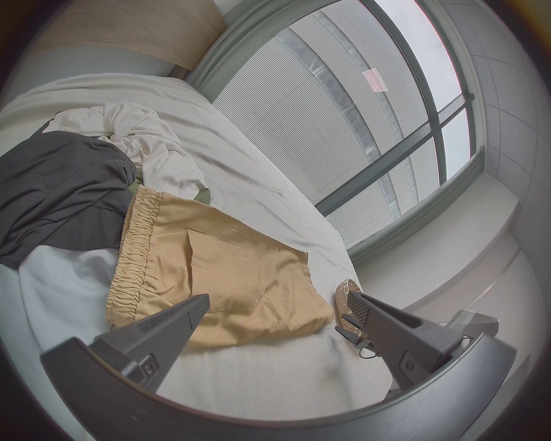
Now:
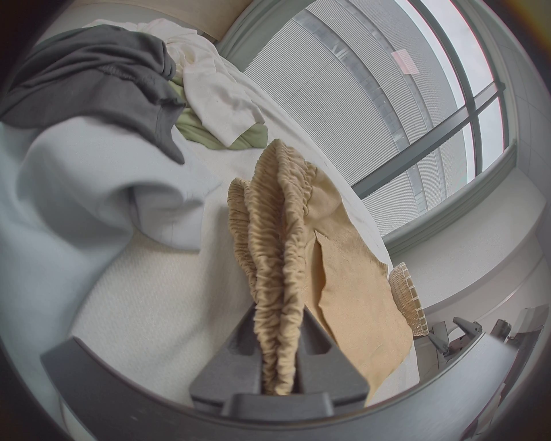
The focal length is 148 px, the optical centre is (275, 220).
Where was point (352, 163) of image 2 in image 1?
[324, 176]
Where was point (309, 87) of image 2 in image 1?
[280, 108]
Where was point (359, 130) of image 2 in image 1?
[329, 146]
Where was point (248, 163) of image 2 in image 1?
hidden
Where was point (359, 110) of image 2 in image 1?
[328, 127]
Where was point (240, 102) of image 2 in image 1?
[185, 182]
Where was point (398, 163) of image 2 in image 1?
[369, 175]
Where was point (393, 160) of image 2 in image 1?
[364, 172]
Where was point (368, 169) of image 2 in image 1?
[340, 181]
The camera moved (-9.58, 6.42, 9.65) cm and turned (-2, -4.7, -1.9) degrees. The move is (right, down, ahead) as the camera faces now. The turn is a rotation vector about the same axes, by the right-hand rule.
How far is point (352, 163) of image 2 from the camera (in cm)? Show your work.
Same point in image 1: (324, 176)
Lens distortion: too large to triangulate
Estimated depth: about 116.0 cm
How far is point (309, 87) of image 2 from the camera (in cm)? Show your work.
Same point in image 1: (280, 108)
Lens distortion: too large to triangulate
Estimated depth: about 79.9 cm
